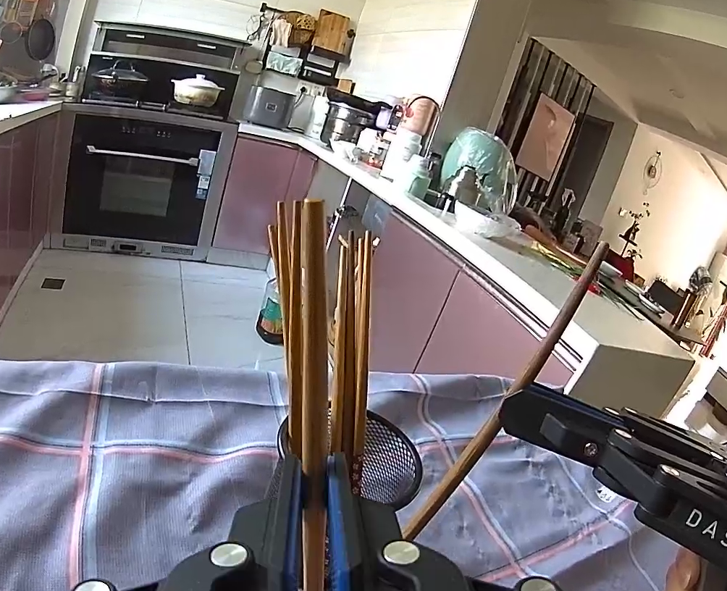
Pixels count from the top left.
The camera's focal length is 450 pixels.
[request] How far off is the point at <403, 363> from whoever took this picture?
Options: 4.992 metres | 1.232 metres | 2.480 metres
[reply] 1.232 metres
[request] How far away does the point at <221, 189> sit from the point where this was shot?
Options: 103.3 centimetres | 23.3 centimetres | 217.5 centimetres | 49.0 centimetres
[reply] 217.5 centimetres
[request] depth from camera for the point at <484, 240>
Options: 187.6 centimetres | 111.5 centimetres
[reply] 111.5 centimetres
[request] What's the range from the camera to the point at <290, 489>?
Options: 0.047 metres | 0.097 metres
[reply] 0.097 metres
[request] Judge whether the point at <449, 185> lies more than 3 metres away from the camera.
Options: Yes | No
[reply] No
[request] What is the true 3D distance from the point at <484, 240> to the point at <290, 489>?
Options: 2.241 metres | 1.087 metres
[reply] 1.087 metres
